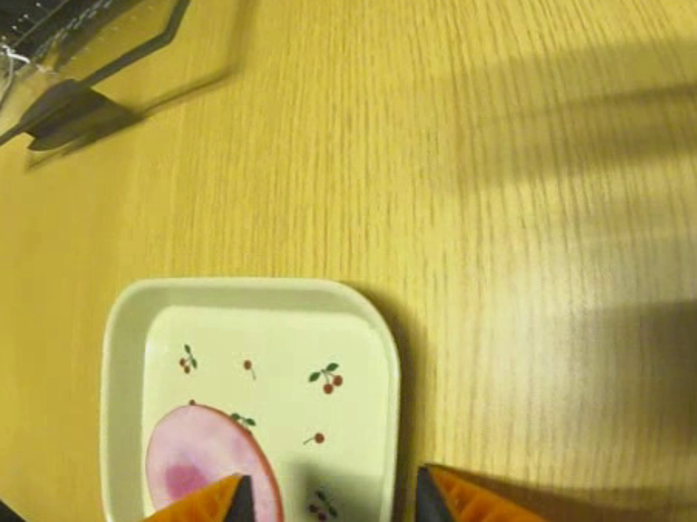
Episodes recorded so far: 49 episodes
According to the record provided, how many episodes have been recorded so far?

A total of 49 episodes have been recorded so far.

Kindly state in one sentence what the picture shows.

The picture shows a gripper with orange fingers above a cherry-patterned tray that holds a pink, rounded item on a wood-grain surface.

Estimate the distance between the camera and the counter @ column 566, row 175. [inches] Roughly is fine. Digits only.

6

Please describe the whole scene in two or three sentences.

A pale, rounded tray decorated with small red cherries and green leaves rests on a light wood-grain surface, with a pink, rounded item lying in it. Two orange-and-black gripper fingers enter from the bottom edge. Part of a dark object is visible in the upper left corner, and soft shadows fall across the surface.

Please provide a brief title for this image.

Pink item in a cherry-patterned tray

